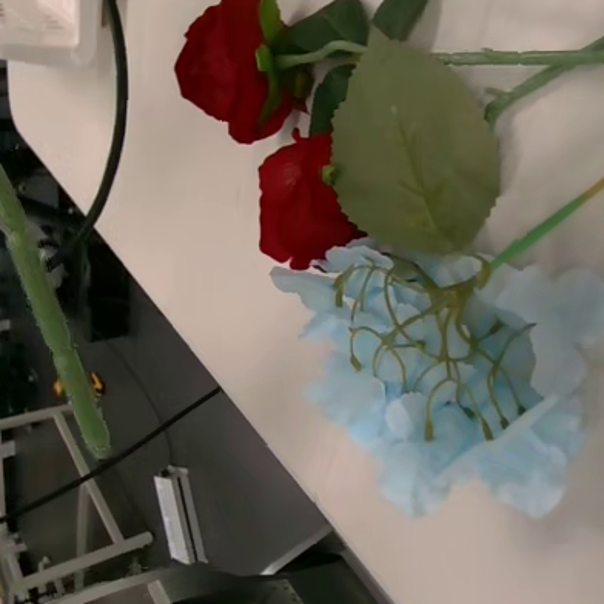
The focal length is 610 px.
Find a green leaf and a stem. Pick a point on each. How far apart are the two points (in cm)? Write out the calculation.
Green leaf: pixel (410, 150), depth ≈ 30.1 cm
Stem: pixel (530, 239), depth ≈ 26.8 cm
Difference in the image plane ≈ 6.9 cm
Depth difference = 30.1 - 26.8 = 3.3 cm
Straight-line distance = √(difference in the image plane² + depth difference²) = √(6.9² + 3.3²) = 7.6 cm
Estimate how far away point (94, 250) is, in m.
2.559
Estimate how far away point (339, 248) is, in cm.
30.7
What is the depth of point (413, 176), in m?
0.303
